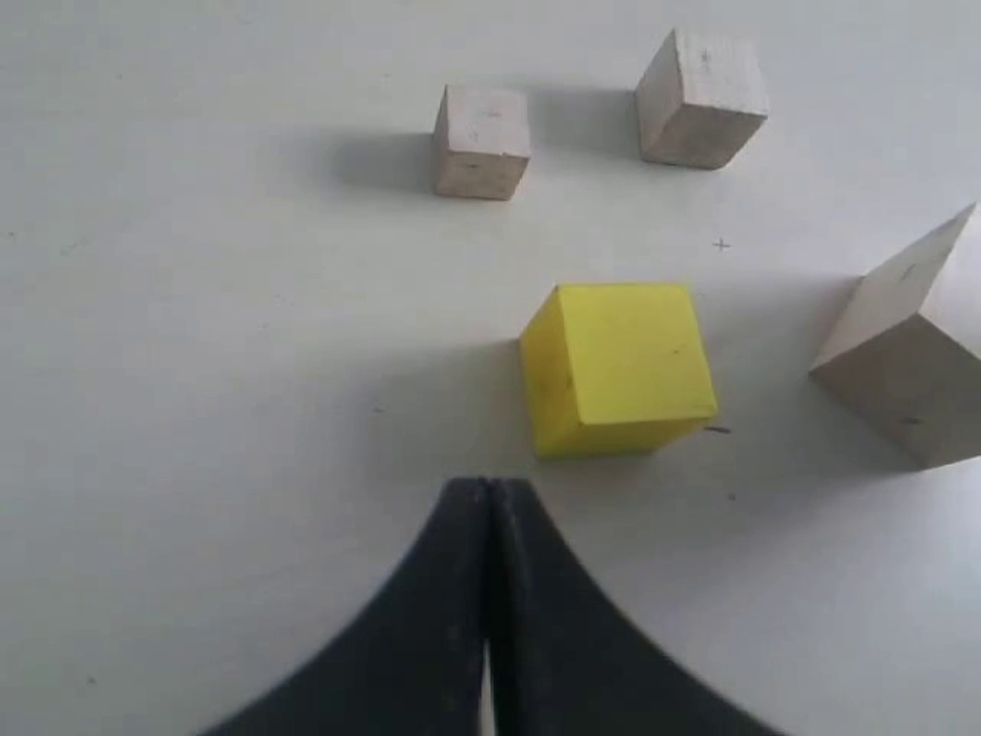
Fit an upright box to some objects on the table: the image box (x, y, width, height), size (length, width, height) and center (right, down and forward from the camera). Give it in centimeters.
- yellow cube: [520, 284, 197, 173]; [6.1, 6.0, 6.2]; [5.0, 0.5, 33.0] cm
- wooden block: [434, 86, 96, 113]; [4.3, 4.0, 3.9]; [-0.8, -10.9, 37.0] cm
- wooden block: [636, 29, 133, 140]; [5.2, 4.9, 5.3]; [10.9, -13.9, 40.2] cm

